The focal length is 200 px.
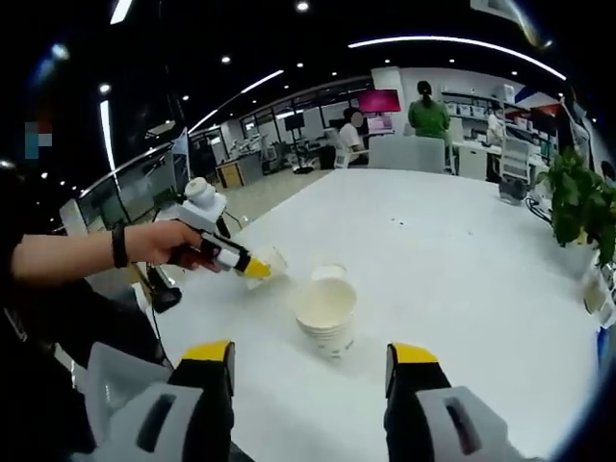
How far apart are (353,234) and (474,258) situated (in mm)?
318

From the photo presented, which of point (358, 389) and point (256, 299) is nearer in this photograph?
point (358, 389)

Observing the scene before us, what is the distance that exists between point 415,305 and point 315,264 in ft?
0.78

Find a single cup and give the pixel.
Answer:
(328, 273)

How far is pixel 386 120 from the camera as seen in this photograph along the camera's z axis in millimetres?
2271

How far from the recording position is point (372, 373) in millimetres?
226

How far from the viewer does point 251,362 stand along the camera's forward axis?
10.86 inches

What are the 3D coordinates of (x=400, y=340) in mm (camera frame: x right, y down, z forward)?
(137, 138, 257)

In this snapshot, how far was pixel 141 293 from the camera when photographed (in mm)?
731

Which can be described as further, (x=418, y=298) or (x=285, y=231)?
(x=285, y=231)

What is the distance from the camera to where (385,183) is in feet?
2.71

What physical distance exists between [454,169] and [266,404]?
9.391 ft

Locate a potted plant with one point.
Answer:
[577,206]

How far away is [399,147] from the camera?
0.93m

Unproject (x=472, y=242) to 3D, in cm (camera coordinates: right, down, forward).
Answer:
(41.0, -1.4, 38.6)

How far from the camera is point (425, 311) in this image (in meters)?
0.28

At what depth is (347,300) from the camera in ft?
0.72

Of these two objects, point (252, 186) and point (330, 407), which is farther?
point (252, 186)

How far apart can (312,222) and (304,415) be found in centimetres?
53.2

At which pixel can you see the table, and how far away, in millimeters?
(462, 249), 376 millimeters
